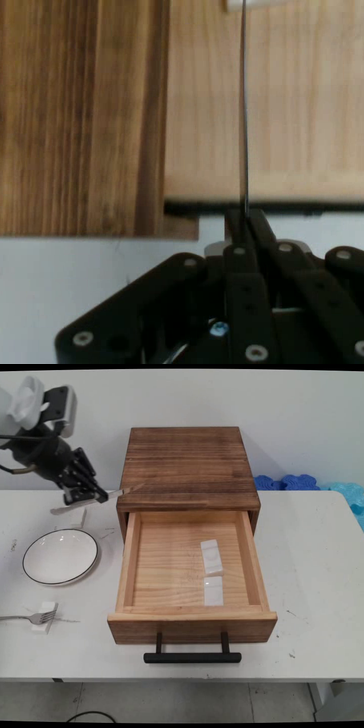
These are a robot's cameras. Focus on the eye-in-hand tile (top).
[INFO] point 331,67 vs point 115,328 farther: point 331,67
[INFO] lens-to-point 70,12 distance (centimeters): 33.1
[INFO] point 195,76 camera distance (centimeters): 41.3
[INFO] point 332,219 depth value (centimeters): 39.5
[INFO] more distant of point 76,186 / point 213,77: point 213,77
